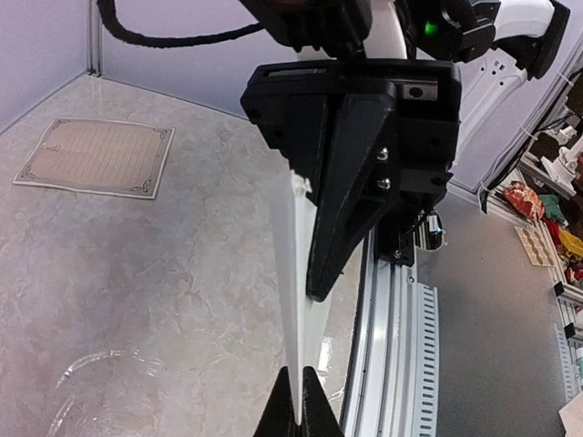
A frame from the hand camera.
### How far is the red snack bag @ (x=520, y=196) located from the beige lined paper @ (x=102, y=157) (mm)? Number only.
951

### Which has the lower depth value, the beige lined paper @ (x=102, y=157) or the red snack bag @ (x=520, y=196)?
beige lined paper

